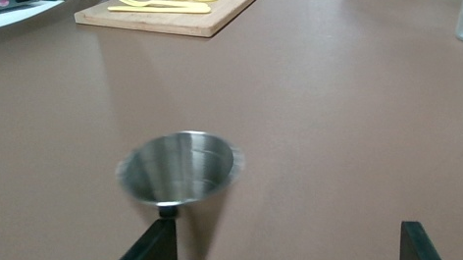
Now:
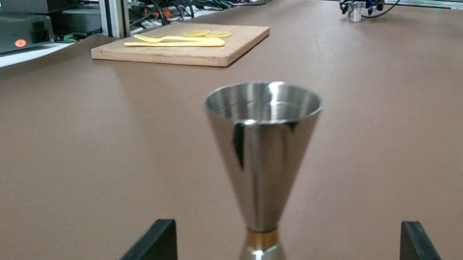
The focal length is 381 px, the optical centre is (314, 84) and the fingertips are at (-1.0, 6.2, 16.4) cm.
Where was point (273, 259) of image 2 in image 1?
out of view
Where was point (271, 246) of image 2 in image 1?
out of view
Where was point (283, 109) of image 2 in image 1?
[211, 160]
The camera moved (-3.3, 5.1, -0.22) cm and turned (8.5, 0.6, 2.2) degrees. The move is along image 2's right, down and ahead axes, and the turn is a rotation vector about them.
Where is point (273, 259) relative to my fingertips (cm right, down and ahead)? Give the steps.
In image 1: out of view, so can't triangulate
Depth ~ 17.8 cm
Right of the camera = (x - centre x) * depth / focal length = (273 - 314) * 17.8 / 381 = -1.9 cm
Down from the camera = (y - centre y) * depth / focal length = (259 - 84) * 17.8 / 381 = 8.2 cm
Offset = (right, down, depth) - fingertips = (-1.9, 8.2, 17.8) - (-1.0, 6.2, 16.4) = (-0.9, 2.0, 1.4) cm
Between the fingers? no
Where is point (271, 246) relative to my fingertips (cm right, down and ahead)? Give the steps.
In image 1: out of view, so can't triangulate
Depth ~ 17.3 cm
Right of the camera = (x - centre x) * depth / focal length = (271 - 314) * 17.3 / 381 = -2.0 cm
Down from the camera = (y - centre y) * depth / focal length = (246 - 84) * 17.3 / 381 = 7.4 cm
Offset = (right, down, depth) - fingertips = (-2.0, 7.4, 17.3) - (-1.0, 6.2, 16.4) = (-1.0, 1.2, 0.9) cm
Between the fingers? maybe
